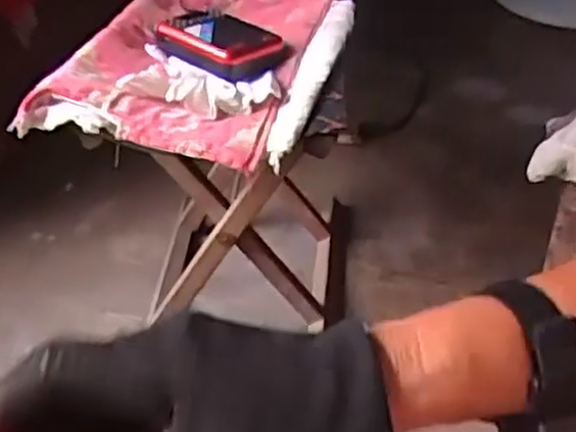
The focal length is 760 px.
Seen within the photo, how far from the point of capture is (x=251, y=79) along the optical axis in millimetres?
768

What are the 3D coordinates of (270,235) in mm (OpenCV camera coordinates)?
(-23, 27, 1106)

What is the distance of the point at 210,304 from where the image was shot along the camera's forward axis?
1061 millimetres

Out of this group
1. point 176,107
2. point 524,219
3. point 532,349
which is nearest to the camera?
point 532,349

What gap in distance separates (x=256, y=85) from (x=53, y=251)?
51.1 cm

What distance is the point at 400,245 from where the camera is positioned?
106.1cm

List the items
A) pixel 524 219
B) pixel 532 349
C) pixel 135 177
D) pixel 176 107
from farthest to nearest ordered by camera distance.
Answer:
pixel 135 177
pixel 524 219
pixel 176 107
pixel 532 349

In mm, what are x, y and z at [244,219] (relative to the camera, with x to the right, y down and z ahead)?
(-45, 3, 852)

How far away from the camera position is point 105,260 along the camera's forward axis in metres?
1.13

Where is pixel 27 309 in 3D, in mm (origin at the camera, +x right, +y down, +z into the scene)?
(-330, 119, 1035)

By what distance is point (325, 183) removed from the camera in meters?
1.13

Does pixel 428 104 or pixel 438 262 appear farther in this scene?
pixel 428 104

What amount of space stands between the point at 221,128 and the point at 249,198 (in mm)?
141

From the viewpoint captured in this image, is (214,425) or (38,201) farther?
(38,201)

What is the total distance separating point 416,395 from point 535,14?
1277mm

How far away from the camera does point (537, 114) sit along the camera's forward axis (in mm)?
1292

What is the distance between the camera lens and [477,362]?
0.30 meters

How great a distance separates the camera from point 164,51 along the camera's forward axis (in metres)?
0.81

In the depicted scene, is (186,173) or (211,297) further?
(211,297)

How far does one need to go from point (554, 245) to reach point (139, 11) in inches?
20.72

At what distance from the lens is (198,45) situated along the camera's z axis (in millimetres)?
769

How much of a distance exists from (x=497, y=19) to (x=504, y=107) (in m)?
0.19

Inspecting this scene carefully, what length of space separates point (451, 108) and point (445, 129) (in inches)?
3.86
